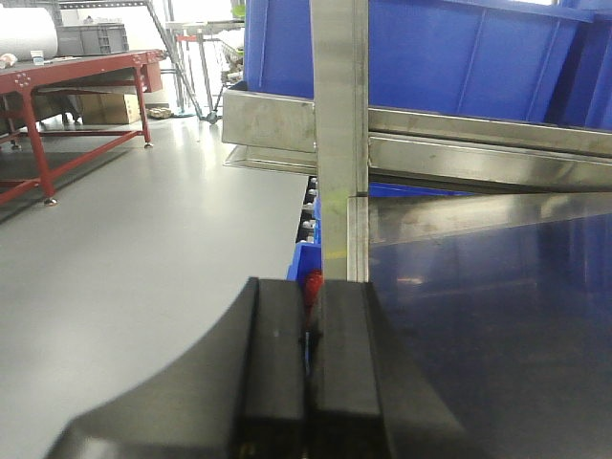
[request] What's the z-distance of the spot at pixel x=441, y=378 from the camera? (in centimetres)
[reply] about 31.6 cm
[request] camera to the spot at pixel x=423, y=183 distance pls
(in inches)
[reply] about 23.8 in
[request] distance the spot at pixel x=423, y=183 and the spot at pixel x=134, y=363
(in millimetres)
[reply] about 1291 mm
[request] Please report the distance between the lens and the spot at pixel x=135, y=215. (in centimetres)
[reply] about 263.0 cm
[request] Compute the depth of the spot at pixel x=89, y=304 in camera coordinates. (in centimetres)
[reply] about 185.1 cm
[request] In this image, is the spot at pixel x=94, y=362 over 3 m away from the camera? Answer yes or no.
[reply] no
